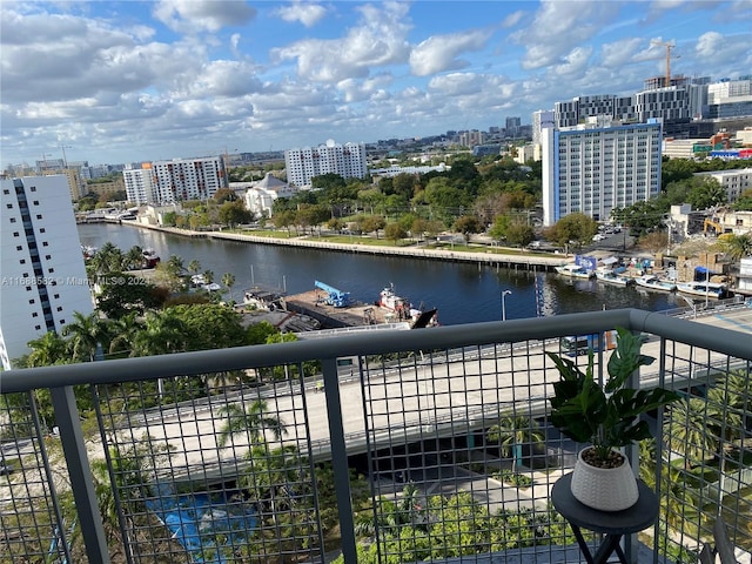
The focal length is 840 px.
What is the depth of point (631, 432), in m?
1.867
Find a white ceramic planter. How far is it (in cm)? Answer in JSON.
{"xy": [604, 485], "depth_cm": 186.3}
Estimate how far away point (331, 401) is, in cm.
188.3
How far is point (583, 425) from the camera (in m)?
1.867
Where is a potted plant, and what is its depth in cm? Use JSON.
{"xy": [604, 422], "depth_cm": 186.2}
